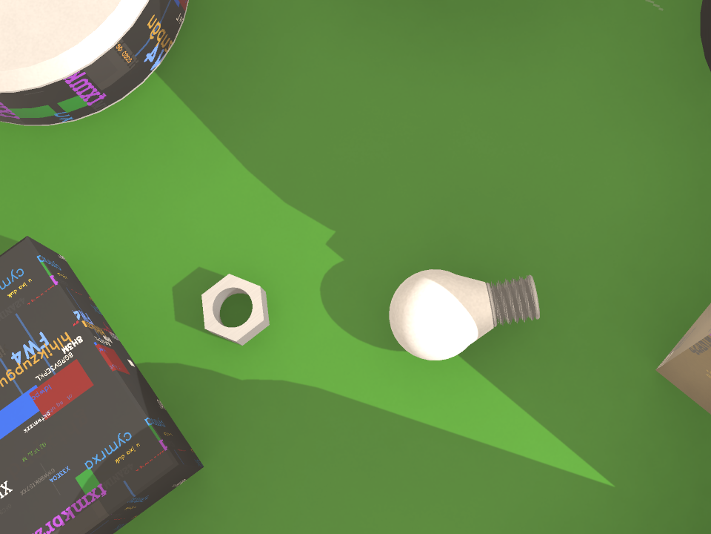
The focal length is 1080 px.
### Please compute the straight-line distance between the bulb seen at (455, 311) and the nut seen at (217, 300). Use centimetres. Number only.
7

### Can you estimate how wide the nut actually is? Use centimetres. Number only.
2

### Estimate how far from the lens the nut is. Use centimetres. Number only.
29

### What distance is the bulb from the camera at? Use centimetres. Number only.
27

